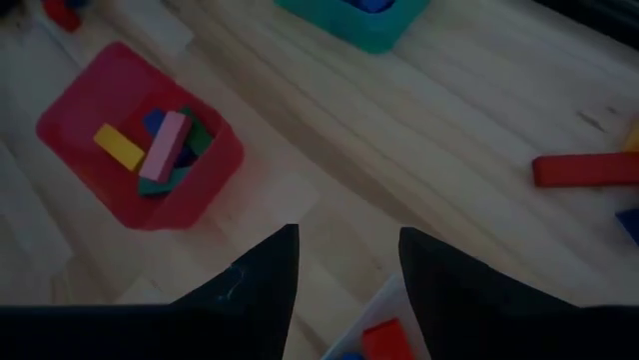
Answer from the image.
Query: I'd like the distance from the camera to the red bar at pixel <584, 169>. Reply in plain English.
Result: Roughly 0.264 metres.
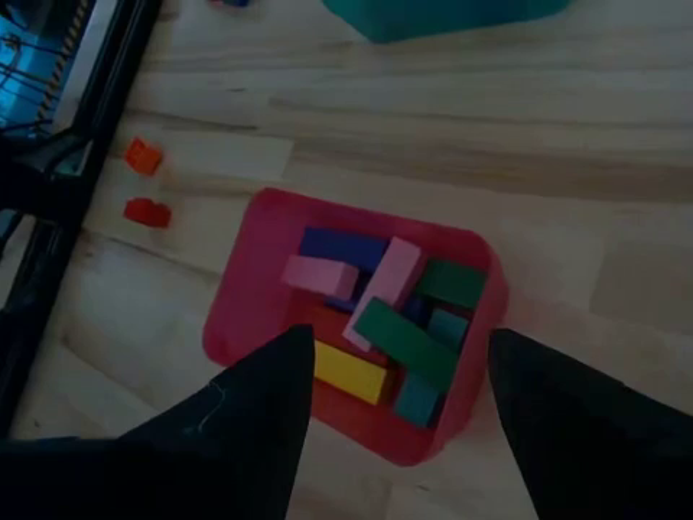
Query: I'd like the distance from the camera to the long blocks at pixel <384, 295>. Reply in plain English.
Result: Roughly 0.302 metres.
